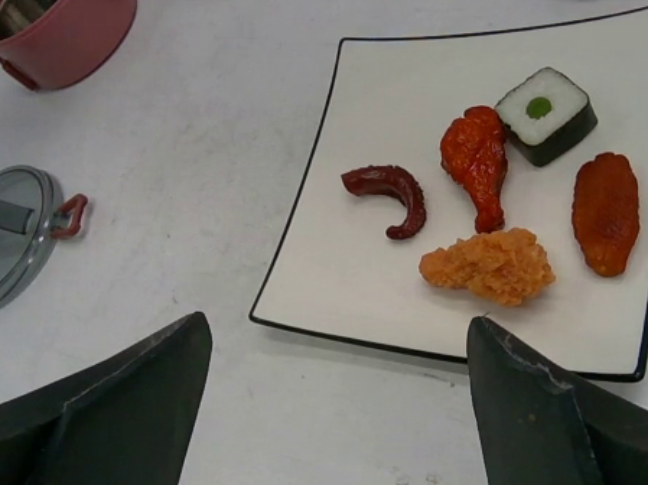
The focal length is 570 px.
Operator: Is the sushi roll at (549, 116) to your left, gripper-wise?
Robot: No.
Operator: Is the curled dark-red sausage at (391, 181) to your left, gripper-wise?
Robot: No.
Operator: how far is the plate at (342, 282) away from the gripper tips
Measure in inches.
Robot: 7.4 in.
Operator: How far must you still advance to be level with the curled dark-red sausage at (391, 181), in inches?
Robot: 6.8 in.
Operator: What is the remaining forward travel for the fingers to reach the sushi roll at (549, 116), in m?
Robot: 0.174 m.
